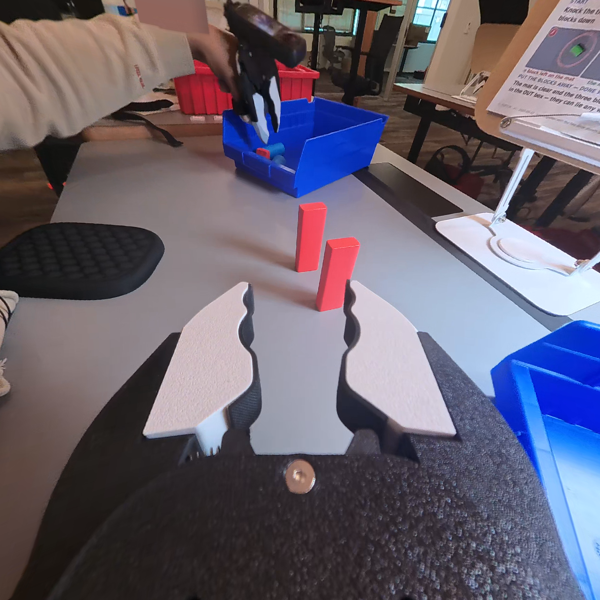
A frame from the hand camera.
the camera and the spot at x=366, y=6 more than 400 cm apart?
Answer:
Nope.
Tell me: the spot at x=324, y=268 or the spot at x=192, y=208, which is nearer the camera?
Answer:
The spot at x=324, y=268.
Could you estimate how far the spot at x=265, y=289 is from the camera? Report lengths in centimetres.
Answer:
31.4 cm.
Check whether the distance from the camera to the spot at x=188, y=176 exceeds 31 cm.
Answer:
Yep.
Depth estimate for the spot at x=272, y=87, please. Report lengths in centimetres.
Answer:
46.8 cm.
